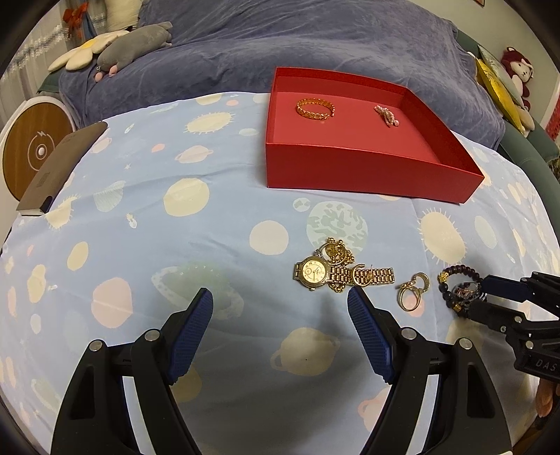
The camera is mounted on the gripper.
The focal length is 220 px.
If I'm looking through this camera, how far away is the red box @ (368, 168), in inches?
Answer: 6.6
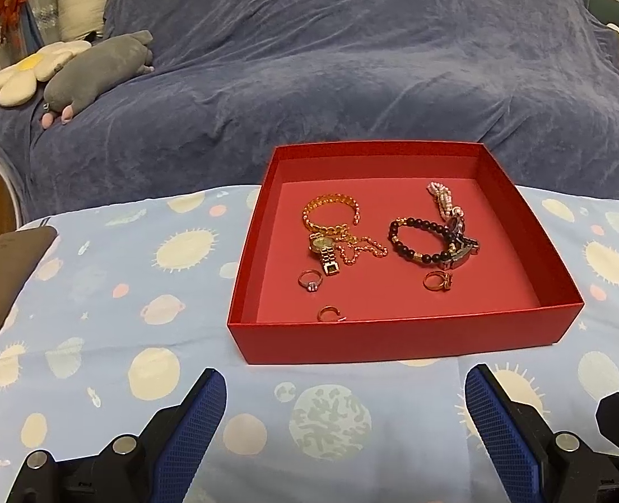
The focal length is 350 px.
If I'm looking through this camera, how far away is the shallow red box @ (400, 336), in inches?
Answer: 8.0
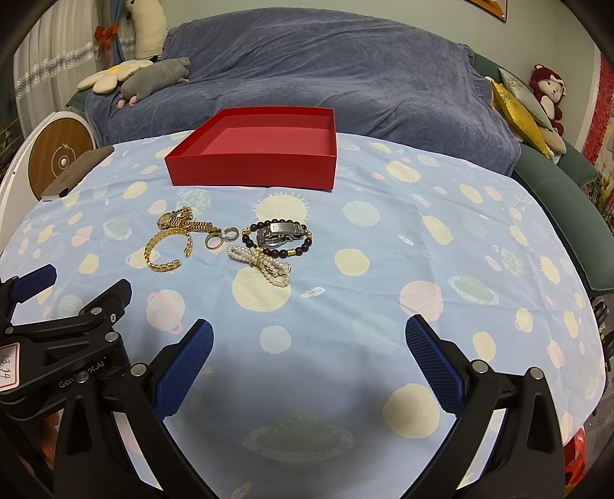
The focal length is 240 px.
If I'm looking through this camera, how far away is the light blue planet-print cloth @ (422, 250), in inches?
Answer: 9.7
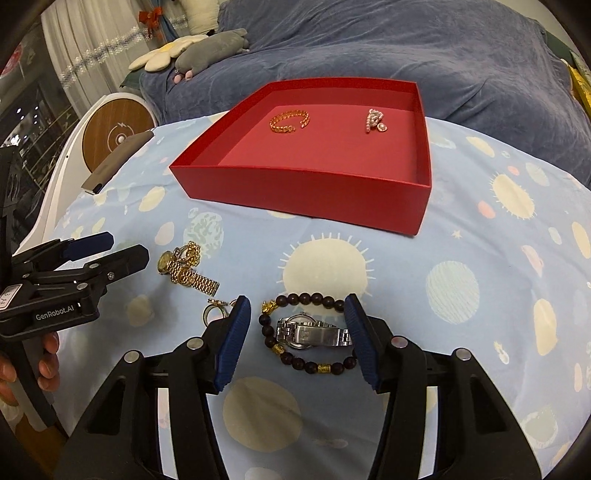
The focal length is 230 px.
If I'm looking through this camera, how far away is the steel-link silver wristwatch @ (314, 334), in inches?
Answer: 4.8
